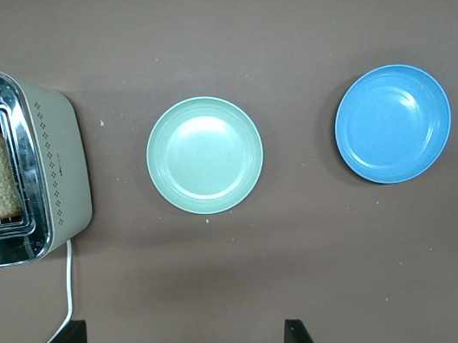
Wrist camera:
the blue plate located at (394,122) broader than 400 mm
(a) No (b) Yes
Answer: a
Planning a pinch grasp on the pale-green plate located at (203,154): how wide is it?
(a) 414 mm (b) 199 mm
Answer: b
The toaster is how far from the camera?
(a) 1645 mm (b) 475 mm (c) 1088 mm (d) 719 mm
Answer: b
